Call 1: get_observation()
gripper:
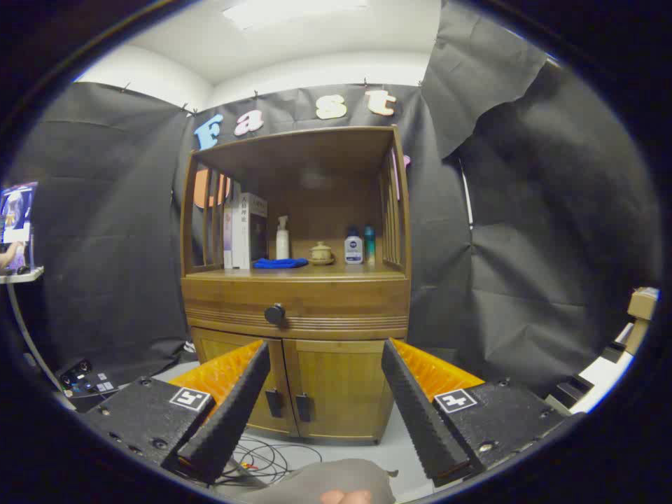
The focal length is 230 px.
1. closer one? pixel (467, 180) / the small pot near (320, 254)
The small pot near (320, 254)
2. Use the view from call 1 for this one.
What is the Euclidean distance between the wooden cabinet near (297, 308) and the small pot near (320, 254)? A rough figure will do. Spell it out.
Thirty-one centimetres
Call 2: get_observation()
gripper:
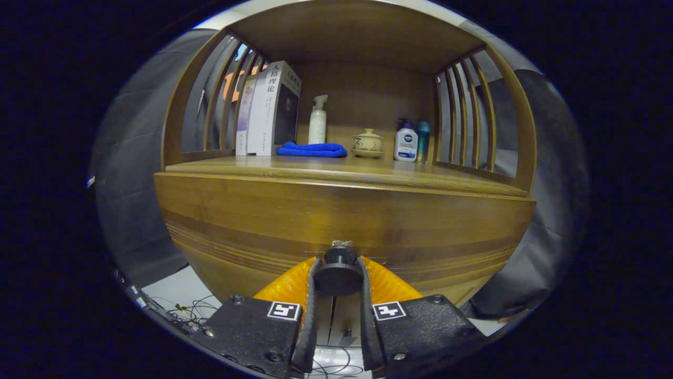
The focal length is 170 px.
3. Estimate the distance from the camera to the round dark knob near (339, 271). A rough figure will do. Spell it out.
Ten centimetres
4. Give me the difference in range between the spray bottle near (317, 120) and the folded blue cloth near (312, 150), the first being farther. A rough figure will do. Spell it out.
Seven centimetres
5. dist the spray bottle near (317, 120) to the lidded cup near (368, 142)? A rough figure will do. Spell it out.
Fifteen centimetres
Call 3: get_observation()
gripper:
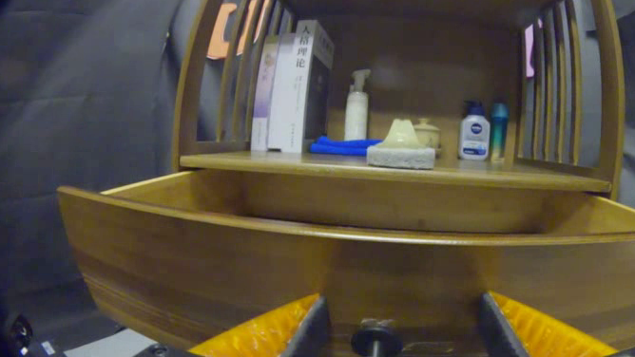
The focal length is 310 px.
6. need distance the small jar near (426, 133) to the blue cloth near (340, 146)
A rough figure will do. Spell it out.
Seventeen centimetres
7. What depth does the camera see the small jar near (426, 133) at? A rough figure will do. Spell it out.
Fifty-three centimetres
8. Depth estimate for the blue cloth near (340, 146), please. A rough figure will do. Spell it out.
Fifty-one centimetres
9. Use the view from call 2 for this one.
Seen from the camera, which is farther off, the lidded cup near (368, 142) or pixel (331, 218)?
The lidded cup near (368, 142)
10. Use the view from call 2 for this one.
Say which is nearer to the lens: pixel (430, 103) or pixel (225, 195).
Pixel (225, 195)
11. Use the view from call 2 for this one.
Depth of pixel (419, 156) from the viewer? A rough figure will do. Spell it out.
Forty-four centimetres
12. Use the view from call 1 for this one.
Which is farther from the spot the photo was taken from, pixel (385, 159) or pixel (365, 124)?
Pixel (365, 124)
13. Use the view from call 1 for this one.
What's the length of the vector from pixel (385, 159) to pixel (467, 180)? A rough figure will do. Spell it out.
Sixty-two centimetres
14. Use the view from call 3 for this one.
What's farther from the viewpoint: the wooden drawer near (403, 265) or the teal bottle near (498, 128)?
The teal bottle
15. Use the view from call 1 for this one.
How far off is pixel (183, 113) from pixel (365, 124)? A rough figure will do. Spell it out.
One hundred thirty-eight centimetres
